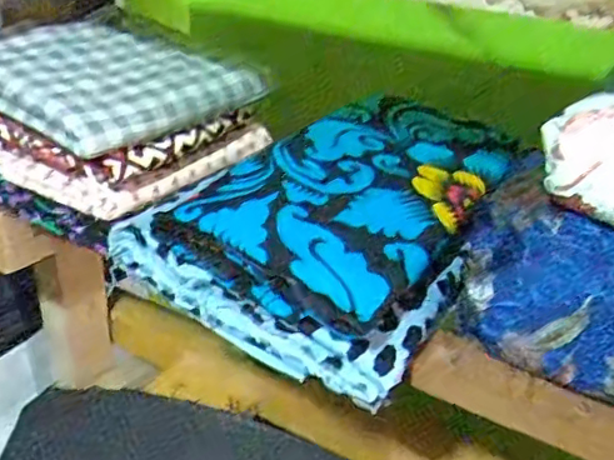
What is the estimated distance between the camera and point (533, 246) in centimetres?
38.9

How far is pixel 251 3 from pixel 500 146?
1.256 feet

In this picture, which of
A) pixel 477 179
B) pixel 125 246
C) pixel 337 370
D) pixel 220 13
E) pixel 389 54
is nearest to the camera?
pixel 337 370

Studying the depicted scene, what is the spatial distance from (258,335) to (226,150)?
0.201 meters

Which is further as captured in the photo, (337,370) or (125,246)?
(125,246)

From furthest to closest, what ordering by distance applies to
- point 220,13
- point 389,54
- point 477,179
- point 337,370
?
point 220,13 → point 389,54 → point 477,179 → point 337,370

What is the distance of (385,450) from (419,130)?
0.942 feet

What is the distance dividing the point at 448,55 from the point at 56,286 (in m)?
0.439

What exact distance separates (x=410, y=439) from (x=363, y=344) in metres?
0.261

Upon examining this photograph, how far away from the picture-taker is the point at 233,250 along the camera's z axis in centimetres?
39.9

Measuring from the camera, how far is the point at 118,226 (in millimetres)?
451

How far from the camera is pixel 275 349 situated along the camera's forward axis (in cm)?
41.2

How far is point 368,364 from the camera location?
15.51 inches

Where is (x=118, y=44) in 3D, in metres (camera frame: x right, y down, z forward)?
(-0.152, -0.150, 0.562)

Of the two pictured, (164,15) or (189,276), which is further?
(164,15)

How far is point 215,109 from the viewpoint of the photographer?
0.533 metres

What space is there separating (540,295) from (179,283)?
0.210 m

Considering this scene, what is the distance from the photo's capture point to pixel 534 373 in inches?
15.85

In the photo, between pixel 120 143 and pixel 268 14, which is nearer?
pixel 120 143

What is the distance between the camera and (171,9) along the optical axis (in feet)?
2.624

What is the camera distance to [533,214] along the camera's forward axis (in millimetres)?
394

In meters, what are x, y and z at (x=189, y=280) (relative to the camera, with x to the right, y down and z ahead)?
(-0.072, 0.031, 0.430)

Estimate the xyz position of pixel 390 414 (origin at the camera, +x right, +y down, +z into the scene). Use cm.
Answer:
(7.3, 16.2, 62.1)
